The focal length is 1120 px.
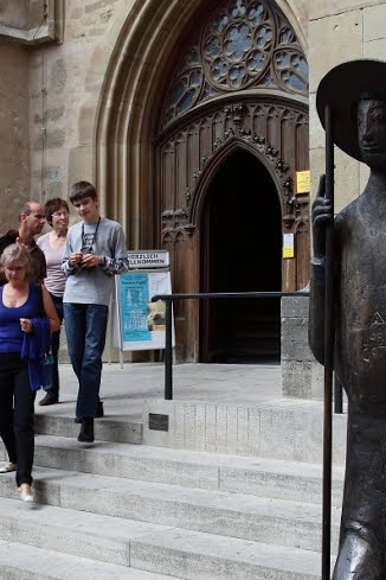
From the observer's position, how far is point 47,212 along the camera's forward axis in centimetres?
855

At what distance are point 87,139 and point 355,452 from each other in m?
10.2

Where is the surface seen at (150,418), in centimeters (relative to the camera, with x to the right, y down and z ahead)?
(-27, 83, 729)

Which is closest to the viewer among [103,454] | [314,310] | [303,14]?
[314,310]

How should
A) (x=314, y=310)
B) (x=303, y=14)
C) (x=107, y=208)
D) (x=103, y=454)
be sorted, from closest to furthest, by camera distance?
(x=314, y=310) → (x=103, y=454) → (x=303, y=14) → (x=107, y=208)

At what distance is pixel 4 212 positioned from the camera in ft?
42.5

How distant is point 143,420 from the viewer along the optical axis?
7.42 meters

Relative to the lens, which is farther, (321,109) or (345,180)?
(345,180)

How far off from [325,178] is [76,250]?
4738mm

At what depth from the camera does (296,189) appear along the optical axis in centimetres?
1081

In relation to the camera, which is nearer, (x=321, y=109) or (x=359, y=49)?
(x=321, y=109)

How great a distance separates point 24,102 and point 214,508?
8.58m

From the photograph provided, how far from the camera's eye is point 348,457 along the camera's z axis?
293cm

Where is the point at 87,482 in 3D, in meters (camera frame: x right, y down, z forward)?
(-0.63, 1.13, 6.61)

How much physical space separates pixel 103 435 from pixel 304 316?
1.68 metres

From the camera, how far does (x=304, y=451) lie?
21.2 feet

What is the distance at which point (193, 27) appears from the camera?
40.3ft

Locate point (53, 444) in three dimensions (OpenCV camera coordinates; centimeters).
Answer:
(-91, 101, 734)

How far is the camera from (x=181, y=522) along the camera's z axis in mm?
5775

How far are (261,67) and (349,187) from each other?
4156 mm

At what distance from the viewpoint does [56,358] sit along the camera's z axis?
27.6ft

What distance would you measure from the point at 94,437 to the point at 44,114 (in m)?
6.57

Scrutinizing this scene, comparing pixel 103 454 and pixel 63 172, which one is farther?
pixel 63 172
